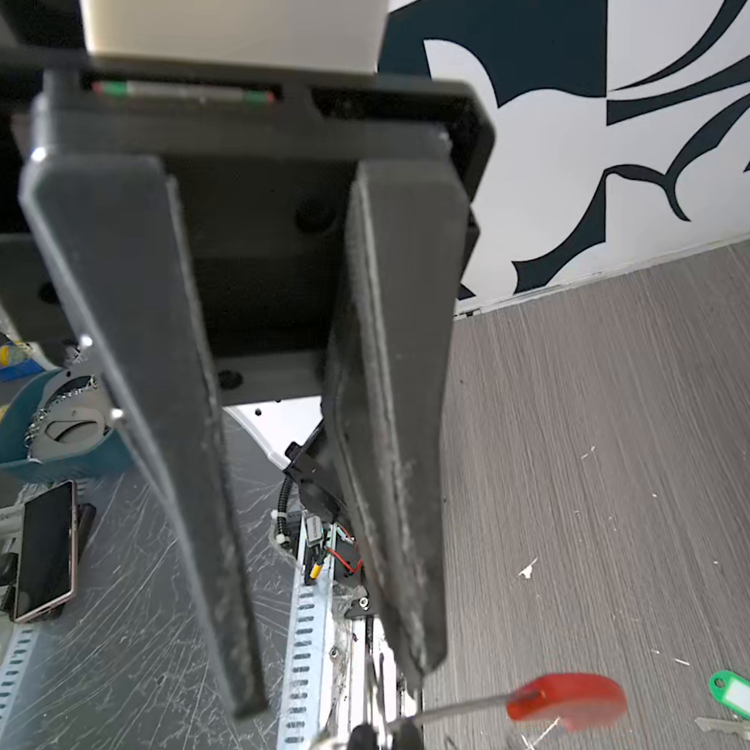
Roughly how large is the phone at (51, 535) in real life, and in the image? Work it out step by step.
Physical size ≈ 16.0 cm
Endpoints: (42, 614), (57, 486)
Apparent size = √((57 − 42)² + (614 − 486)²) = 129 px
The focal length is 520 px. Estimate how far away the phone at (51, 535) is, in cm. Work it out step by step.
Distance = focal length × physical size ÷ apparent size = 520 × 16.0 ÷ 129 = 64.5 cm
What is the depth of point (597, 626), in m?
0.418
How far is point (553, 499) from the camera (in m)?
0.486
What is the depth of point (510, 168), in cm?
58.1
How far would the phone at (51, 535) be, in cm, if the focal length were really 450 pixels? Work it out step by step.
Distance = focal length × physical size ÷ apparent size = 450 × 16.0 ÷ 129 = 55.8 cm
